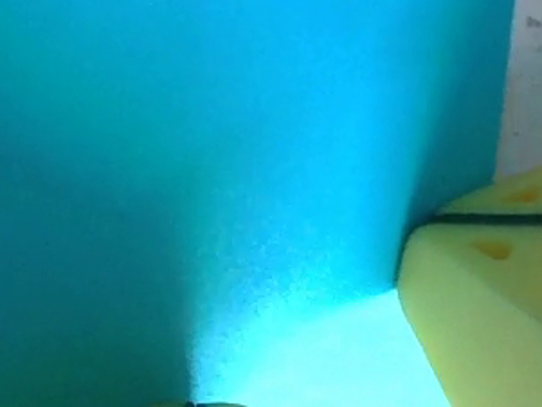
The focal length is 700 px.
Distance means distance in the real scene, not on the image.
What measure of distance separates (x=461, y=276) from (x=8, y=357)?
59 millimetres

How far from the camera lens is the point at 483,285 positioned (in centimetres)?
9.3

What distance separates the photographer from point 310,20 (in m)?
0.078

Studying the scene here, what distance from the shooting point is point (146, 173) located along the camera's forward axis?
73 millimetres

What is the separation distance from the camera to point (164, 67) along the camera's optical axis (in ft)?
0.225

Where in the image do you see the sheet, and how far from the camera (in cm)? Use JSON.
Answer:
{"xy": [78, 53], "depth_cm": 6.2}

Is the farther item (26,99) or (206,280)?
(206,280)

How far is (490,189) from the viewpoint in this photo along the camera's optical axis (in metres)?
0.113

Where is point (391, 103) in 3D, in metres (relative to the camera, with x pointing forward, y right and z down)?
(0.093, 0.015, -0.013)

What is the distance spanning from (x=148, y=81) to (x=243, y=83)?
0.012 m

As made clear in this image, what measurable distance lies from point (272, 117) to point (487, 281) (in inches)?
1.39

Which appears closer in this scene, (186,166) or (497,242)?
(186,166)

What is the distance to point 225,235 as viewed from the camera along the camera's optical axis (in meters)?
0.085

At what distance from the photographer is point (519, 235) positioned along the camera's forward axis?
10.1 centimetres

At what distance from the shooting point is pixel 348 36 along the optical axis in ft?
0.272

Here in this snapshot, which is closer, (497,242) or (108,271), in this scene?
(108,271)

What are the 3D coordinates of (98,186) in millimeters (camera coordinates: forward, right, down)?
(70, -18, -2)
